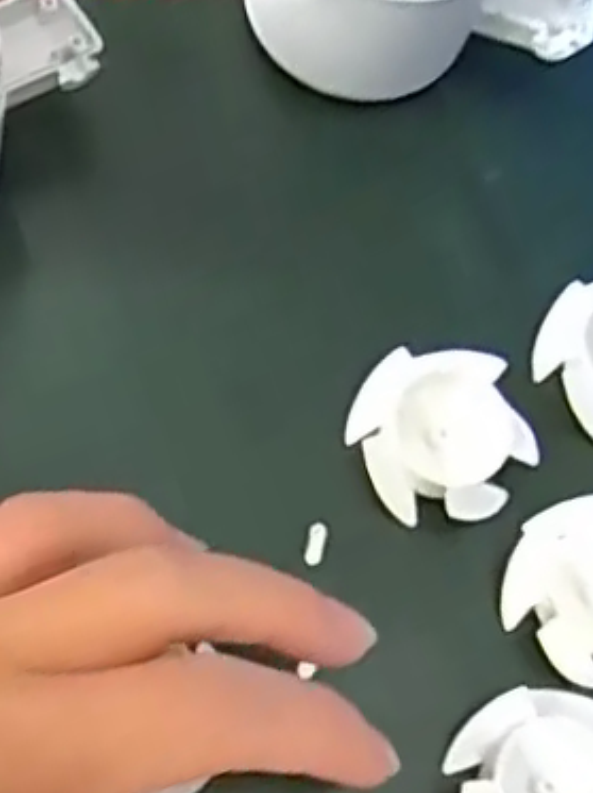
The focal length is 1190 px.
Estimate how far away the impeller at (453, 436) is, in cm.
27.4
